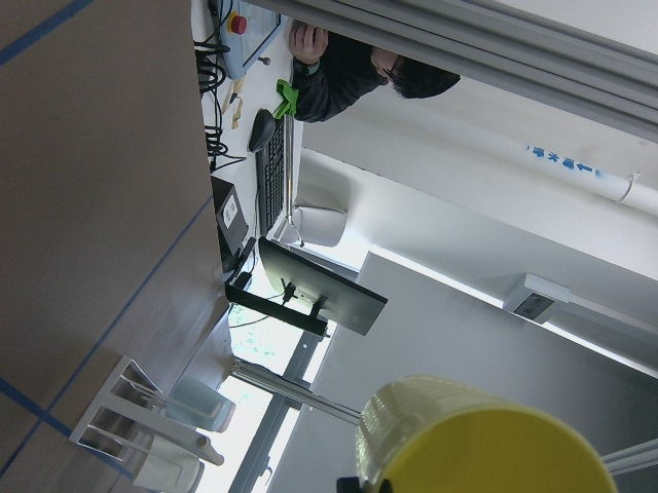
Q: From where this photo was taken, how far away is pixel <188, 331>?
A: roughly 37.5in
Q: Determine the distance from pixel <36, 471> to pixel <490, 227>.
A: roughly 85.2in
Q: Check the photo: how much farther is pixel <490, 227> than pixel <36, 471>?
A: roughly 69.9in
Q: Is pixel <143, 192> nearer to the point the photo was taken from than pixel <417, 150>? Return a boolean.
A: true
Q: What's the distance to pixel <186, 191> from the camera position?
A: roughly 27.7in
